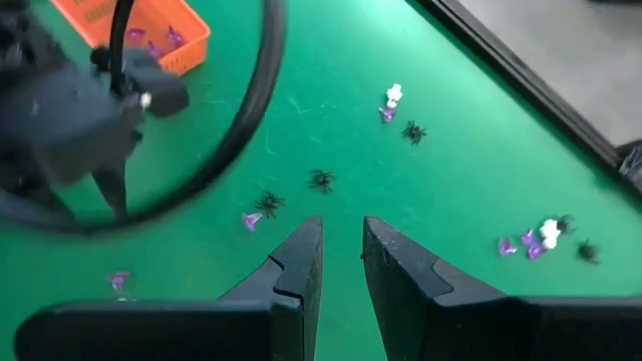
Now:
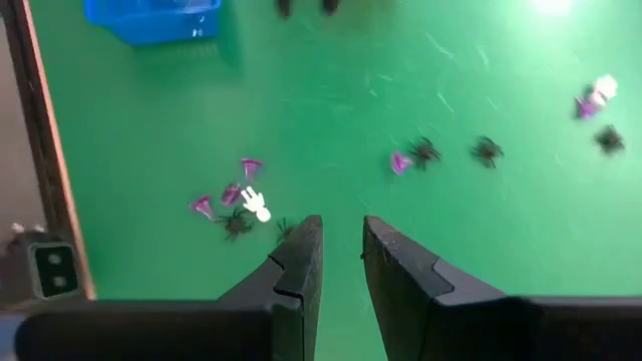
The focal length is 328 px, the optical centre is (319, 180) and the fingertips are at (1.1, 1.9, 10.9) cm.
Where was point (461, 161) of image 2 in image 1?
[303, 198]
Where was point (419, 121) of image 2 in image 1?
[257, 178]
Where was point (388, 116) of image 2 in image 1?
[230, 185]
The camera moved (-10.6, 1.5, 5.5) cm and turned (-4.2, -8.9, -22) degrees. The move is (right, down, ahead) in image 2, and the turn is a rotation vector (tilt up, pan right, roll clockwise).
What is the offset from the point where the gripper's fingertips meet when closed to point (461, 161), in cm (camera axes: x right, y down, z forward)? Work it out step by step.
Match in image 1: (303, 198)
Lens distortion: small
Corrected for the turn = (303, 198) rotated by (4.2, 8.9, 22) degrees = (352, 177)
Disparity in x = 352 - 461 = -109 px
Pixels from centre = 352 - 319 = 33 px
Depth = (focal length * move right - pixels from centre * move ahead) / disparity = (328 * (-10.6) - 33 * 5.5) / (-109) = (-3476.8 - 181.5) / (-109) = -3658.3 / (-109) = 33.6 cm
Right of the camera ≈ 14.7 cm
Down from the camera ≈ -1.9 cm
Offset = (right, down, depth) - fingertips = (14.7, -1.9, 33.6) - (1.1, 1.9, 10.9) = (13.6, -3.8, 22.7) cm
Between the fingers? no
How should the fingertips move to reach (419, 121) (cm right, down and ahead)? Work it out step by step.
Match in image 1: (257, 178)
Lens distortion: small
Corrected for the turn = (257, 178) rotated by (4.2, 8.9, 22) degrees = (317, 141)
Disparity in x = 317 - 419 = -102 px
Pixels from centre = 317 - 319 = -2 px
Depth = (focal length * move right - pixels from centre * move ahead) / disparity = (328 * (-10.6) - (-2) * 5.5) / (-102) = (-3476.8 - (-11)) / (-102) = -3465.8 / (-102) = 34.0 cm
Right of the camera = (x - centre x) * depth / focal length = (419 - 319) * 34.0 / 328 = 10.4 cm
Down from the camera = (y - centre y) * depth / focal length = (121 - 180) * 34.0 / 328 = -6.1 cm
Offset = (right, down, depth) - fingertips = (10.4, -6.1, 34.0) - (1.1, 1.9, 10.9) = (9.3, -8.0, 23.1) cm
Between the fingers? no
